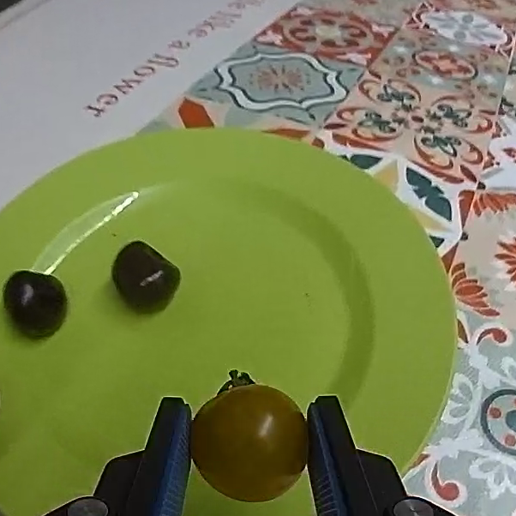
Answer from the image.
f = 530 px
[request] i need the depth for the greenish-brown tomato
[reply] ~4.3 inches
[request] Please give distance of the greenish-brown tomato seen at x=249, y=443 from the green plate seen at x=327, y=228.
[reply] ~5.9 inches
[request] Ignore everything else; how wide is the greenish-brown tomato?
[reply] ~1.1 inches
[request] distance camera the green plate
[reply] ~9.6 inches
